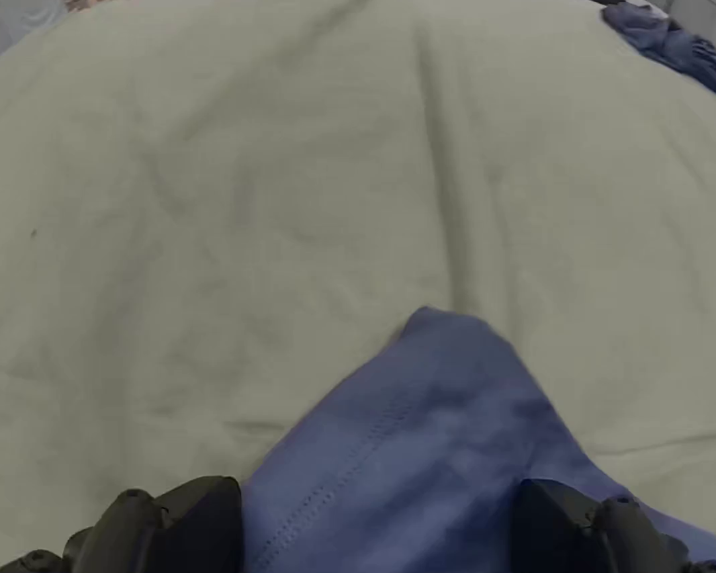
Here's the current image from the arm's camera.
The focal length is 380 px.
the surface at (471, 267) → the surface at (597, 59) length: 32.6 cm.
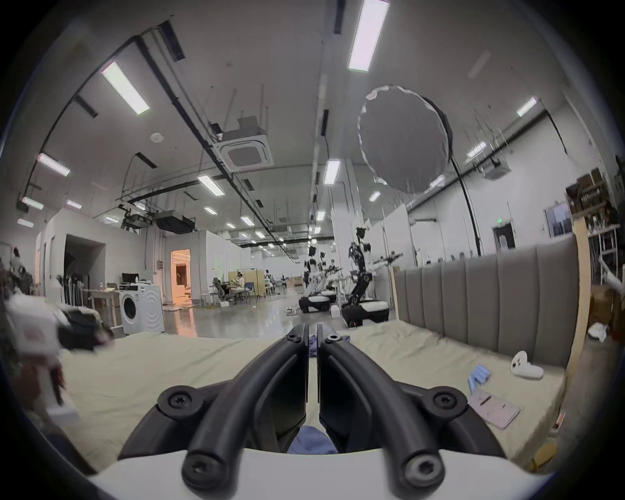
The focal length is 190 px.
the surface at (168, 287) → the surface at (435, 109) length: 910.0 cm.
